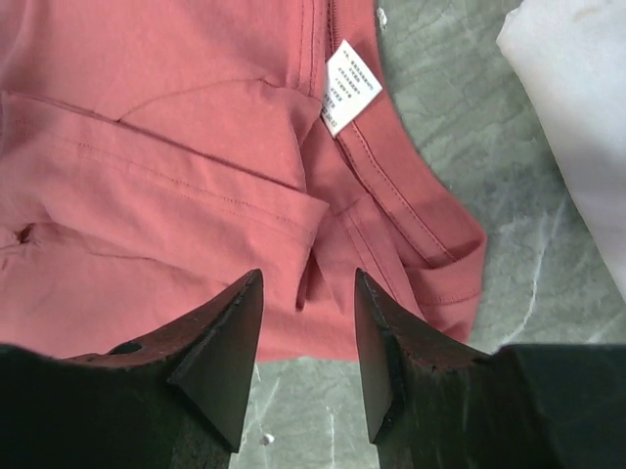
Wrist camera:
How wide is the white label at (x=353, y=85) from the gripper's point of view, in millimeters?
Approximately 26 mm.
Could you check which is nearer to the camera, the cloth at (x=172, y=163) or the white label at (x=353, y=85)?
The white label.
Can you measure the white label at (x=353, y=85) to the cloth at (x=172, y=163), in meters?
Approximately 0.099 m.
